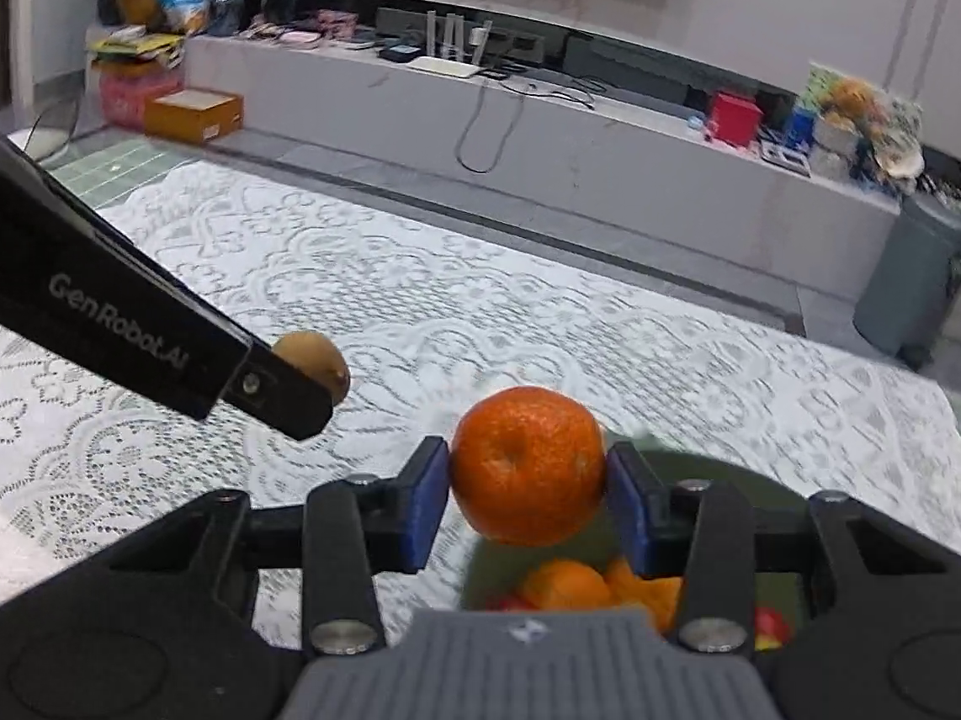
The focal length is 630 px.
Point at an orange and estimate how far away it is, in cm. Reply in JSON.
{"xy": [528, 451], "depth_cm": 13.8}
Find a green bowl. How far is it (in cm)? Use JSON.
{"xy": [495, 572], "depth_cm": 25.0}
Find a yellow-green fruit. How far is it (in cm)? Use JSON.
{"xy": [312, 352], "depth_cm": 18.7}
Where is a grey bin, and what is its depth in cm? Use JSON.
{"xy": [934, 242], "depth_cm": 132.6}
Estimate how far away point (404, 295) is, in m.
0.521
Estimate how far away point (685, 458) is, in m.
0.295
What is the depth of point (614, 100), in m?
1.823
